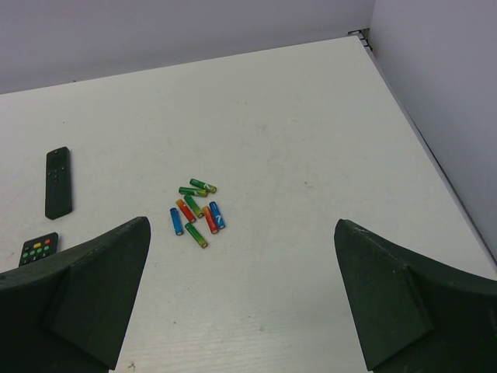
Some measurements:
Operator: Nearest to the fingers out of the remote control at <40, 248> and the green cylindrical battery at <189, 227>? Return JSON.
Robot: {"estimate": "green cylindrical battery"}
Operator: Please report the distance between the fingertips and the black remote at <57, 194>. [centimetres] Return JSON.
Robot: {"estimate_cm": 44.0}
